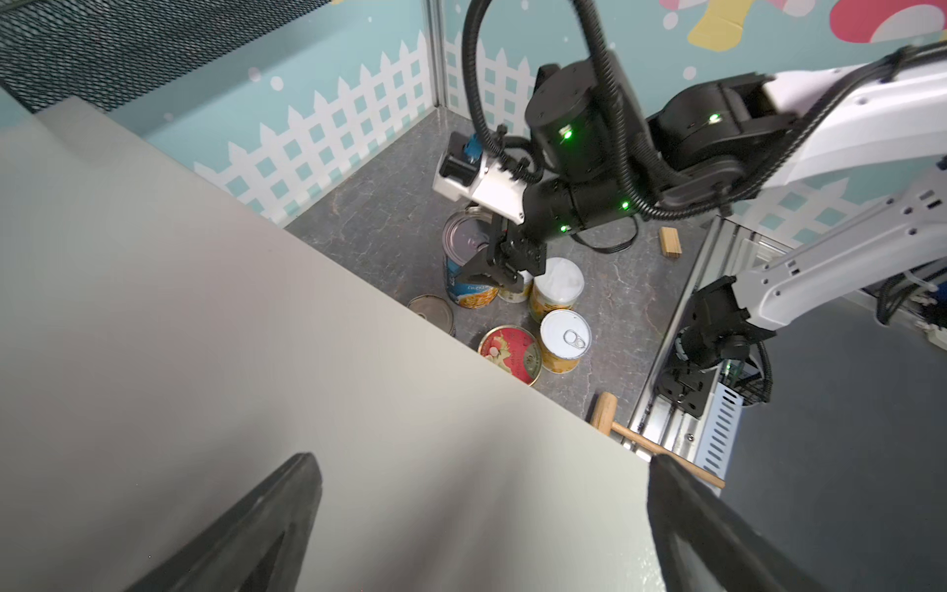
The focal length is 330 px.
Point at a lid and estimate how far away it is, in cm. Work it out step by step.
Position in the image: (564, 329)
Opposite edges: (540, 334), (590, 334)
Size in pixels = 590 - 540 = 50 px
Actual size ~ 7.4 cm
Depth = focal length * actual size / size in pixels = 330 * 7.4 / 50 = 48.8 cm
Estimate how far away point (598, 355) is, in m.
0.54
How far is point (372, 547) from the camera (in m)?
0.13
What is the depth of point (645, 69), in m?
0.60
